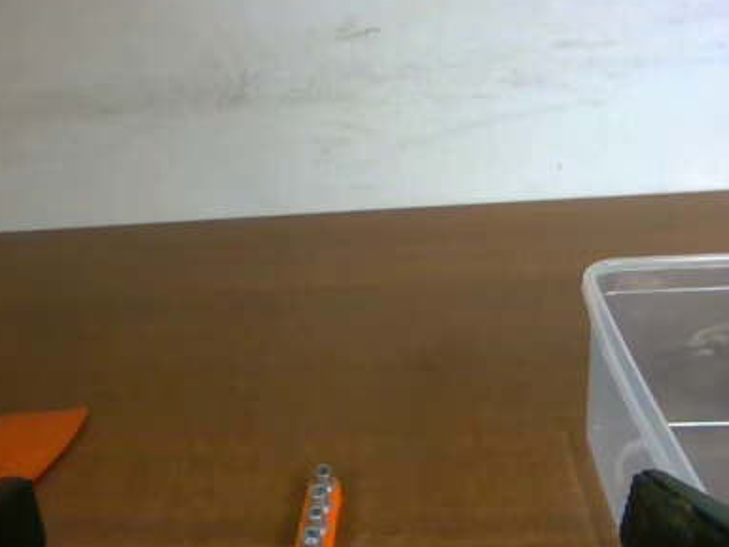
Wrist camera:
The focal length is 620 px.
the spot at pixel x=337, y=55 compared to the spot at pixel x=584, y=339, nearer:
The spot at pixel x=584, y=339
viewer distance to the spot at pixel x=712, y=349:
30.9 centimeters
camera-to-spot at pixel x=438, y=21 distance:
54.2 centimeters
sensor-to-spot at pixel x=2, y=163 distance:
61.2 centimeters
depth of the spot at pixel x=377, y=224:
59.1 centimeters
the spot at pixel x=154, y=322 distance from lens:
46.6 centimeters
